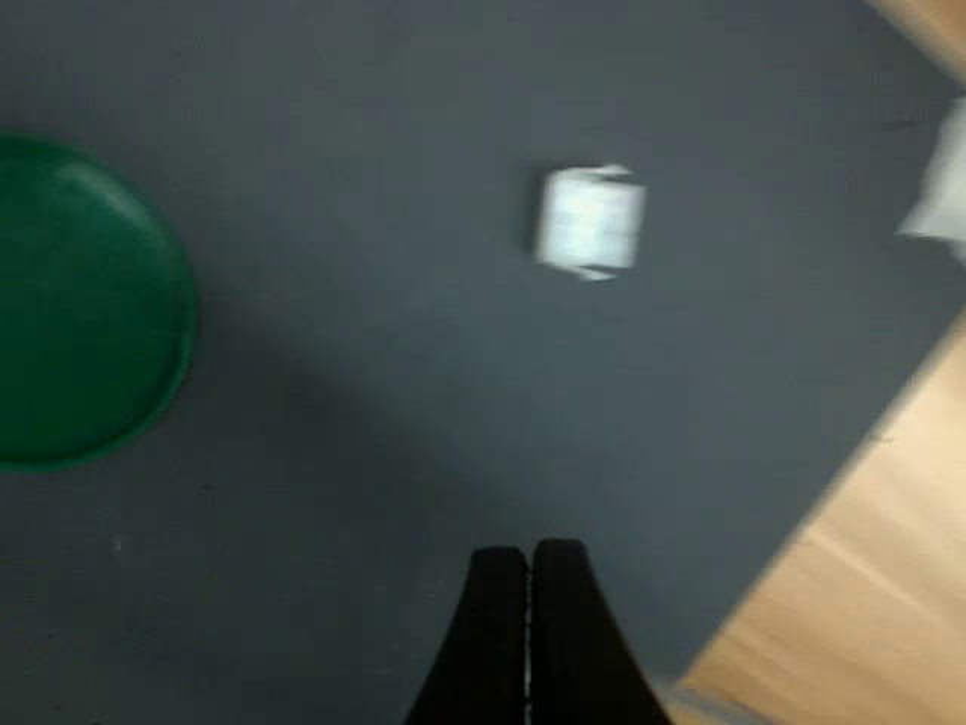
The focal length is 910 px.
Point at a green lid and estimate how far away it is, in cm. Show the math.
Location: (76, 302)
Opposite edges: (98, 165), (98, 453)
Size in pixels = 453 - 165 = 288 px
Physical size ≈ 7.7 cm
Distance = focal length * physical size / size in pixels = 910 * 7.7 / 288 = 24.3 cm
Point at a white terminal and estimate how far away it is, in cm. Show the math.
Location: (589, 222)
Opposite edges: (580, 278), (597, 166)
Size in pixels = sqrt((597 - 580)^2 + (278 - 166)^2) = 113 px
Physical size ≈ 3.1 cm
Distance = focal length * physical size / size in pixels = 910 * 3.1 / 113 = 25.0 cm
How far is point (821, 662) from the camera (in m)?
0.297
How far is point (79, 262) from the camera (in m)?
0.242
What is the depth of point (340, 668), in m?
0.278
